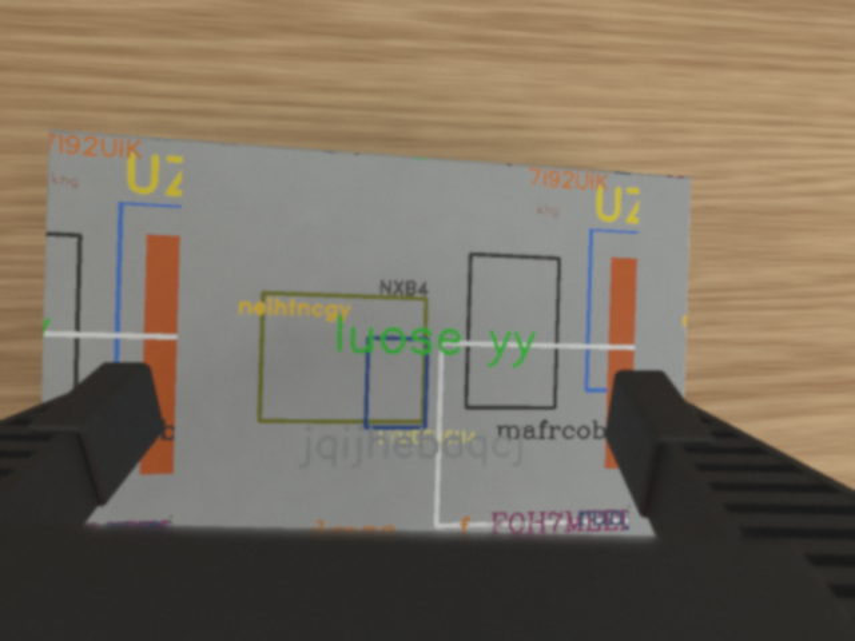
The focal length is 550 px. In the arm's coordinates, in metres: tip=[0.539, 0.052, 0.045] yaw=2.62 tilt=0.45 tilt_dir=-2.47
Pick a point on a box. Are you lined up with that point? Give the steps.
Box: pixel (364, 330)
Going straight down, the gripper lands at: (374, 384)
Offset right in the image ≈ -0.002 m
Offset up in the image ≈ 0.012 m
Image right, in the arm's axes = (cos(yaw), sin(yaw)) = (cos(2.62), sin(2.62)) = (-0.867, 0.498)
Image up, in the arm's axes = (-sin(yaw), cos(yaw)) = (-0.498, -0.867)
Move = offset right × image right + offset up × image up = -0.002 × (-0.867, 0.498) + 0.012 × (-0.498, -0.867) = (-0.004, -0.011) m
New position = tip + move = (0.539, 0.052) + (-0.004, -0.011) = (0.535, 0.041) m
Distance to move = √((-0.004)² + (-0.011)²) = 0.012 m
Lined up (within 0.02 m)? 0.012 < 0.02, so yes
